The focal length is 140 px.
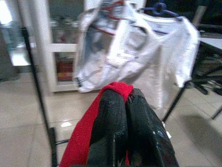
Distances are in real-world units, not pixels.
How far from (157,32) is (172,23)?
0.065 meters

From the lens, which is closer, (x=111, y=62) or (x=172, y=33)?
(x=111, y=62)

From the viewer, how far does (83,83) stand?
51.1cm

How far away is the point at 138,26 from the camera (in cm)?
47.8

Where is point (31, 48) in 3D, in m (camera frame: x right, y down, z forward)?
(-0.261, -0.114, 0.454)

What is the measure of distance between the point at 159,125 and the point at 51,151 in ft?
2.977

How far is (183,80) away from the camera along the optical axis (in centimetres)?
60.8

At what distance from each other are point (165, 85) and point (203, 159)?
0.652 meters

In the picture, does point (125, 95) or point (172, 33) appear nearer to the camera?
point (125, 95)

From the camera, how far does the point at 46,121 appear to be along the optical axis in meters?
0.666

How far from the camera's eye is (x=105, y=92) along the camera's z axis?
0.267 ft

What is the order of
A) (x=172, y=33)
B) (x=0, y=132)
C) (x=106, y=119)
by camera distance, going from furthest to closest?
1. (x=0, y=132)
2. (x=172, y=33)
3. (x=106, y=119)

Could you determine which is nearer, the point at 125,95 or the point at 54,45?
the point at 125,95

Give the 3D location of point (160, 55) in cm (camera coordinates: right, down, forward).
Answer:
(18.4, -10.5, 53.4)

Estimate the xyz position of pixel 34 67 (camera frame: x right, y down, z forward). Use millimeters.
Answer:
(-269, -53, 484)

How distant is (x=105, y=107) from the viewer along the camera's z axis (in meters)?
0.068

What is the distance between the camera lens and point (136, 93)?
0.081m

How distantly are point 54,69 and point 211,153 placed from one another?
1.281 meters

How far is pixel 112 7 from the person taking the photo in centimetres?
49.9

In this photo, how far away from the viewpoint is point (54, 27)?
98.7 cm

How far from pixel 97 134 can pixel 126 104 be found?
0.024m

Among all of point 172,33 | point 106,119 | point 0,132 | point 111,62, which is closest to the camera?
point 106,119
